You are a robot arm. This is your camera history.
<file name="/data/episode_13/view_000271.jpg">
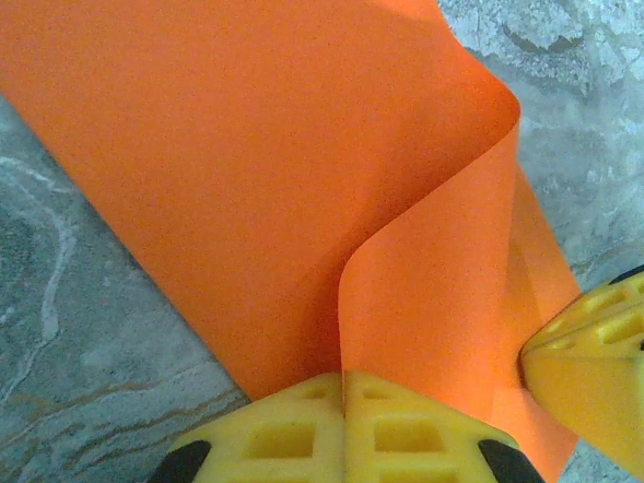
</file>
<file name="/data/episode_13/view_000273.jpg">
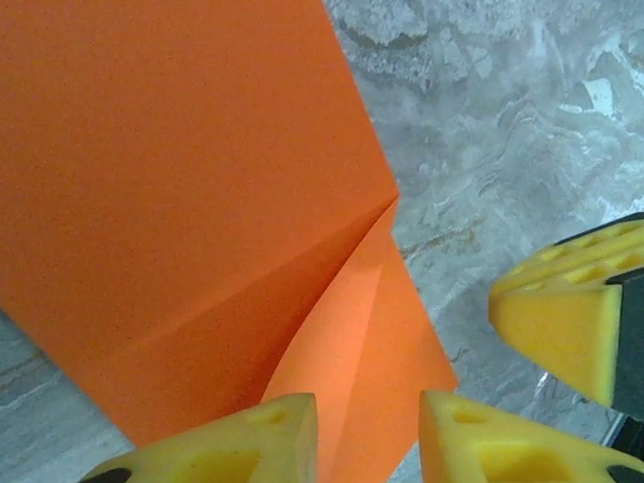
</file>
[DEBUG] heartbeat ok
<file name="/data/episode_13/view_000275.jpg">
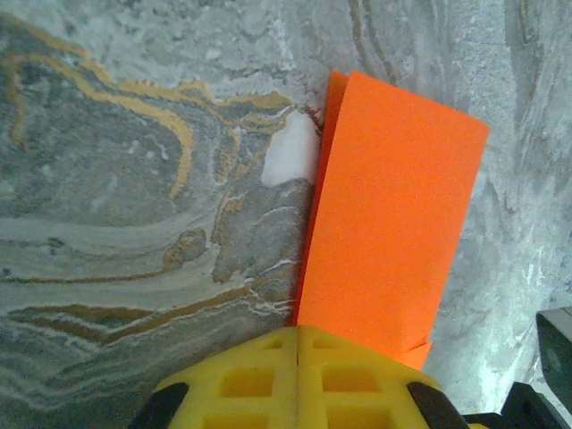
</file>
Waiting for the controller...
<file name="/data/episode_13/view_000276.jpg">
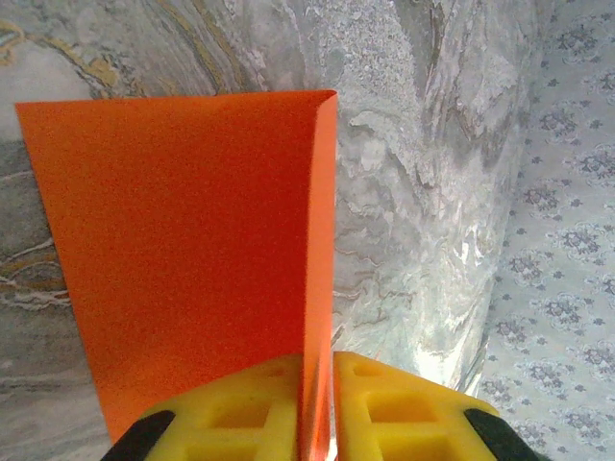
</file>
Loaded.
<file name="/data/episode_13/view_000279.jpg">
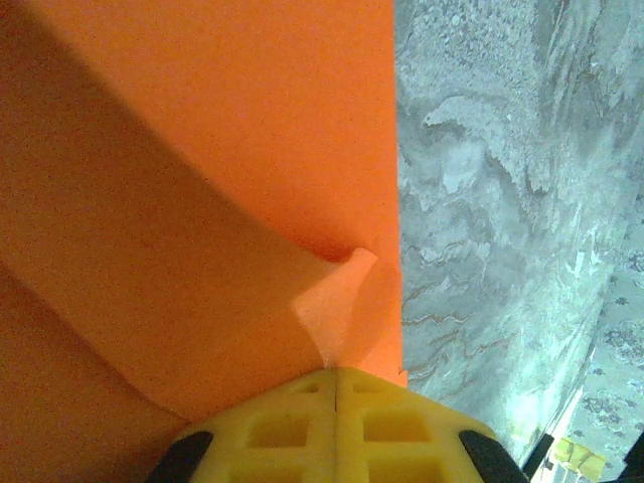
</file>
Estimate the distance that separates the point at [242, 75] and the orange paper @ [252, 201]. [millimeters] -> Roughly 19 mm.
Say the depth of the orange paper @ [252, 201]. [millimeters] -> Roughly 63 mm.
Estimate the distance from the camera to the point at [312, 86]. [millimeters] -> Roughly 65 mm.
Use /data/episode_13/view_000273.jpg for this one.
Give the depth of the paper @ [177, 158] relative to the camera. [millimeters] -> Roughly 124 mm.
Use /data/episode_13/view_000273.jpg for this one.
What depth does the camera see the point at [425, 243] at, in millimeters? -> Roughly 182 mm.
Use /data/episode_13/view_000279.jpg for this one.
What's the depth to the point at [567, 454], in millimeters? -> Roughly 481 mm.
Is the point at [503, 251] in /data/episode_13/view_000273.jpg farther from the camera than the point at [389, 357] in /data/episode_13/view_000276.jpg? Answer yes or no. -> No.
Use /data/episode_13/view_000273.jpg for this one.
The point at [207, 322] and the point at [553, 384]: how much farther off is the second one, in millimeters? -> Roughly 121 mm.
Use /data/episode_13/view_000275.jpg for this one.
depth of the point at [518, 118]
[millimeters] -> Roughly 202 mm.
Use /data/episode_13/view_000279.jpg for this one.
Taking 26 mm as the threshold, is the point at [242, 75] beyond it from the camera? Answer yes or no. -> Yes.
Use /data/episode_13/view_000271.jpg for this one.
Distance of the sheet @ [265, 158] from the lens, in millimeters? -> Roughly 88 mm.
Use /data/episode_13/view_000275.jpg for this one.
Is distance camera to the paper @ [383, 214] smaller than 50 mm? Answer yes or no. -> No.
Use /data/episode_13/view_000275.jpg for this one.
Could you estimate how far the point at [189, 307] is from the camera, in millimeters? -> Roughly 72 mm.
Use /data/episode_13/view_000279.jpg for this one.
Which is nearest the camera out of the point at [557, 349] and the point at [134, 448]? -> The point at [134, 448].
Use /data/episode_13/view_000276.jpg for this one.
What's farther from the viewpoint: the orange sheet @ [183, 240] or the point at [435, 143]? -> The point at [435, 143].
